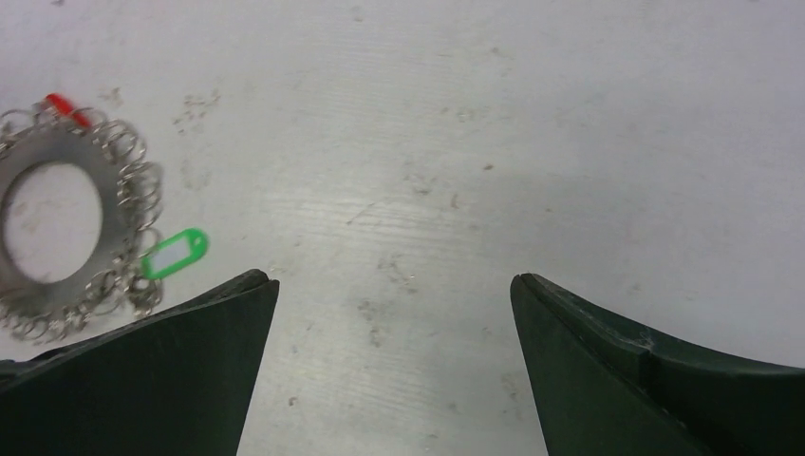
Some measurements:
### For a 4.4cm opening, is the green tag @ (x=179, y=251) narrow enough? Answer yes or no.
Yes.

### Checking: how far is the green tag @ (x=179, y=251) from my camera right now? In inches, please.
10.8in.

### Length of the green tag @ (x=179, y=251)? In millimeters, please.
52mm.

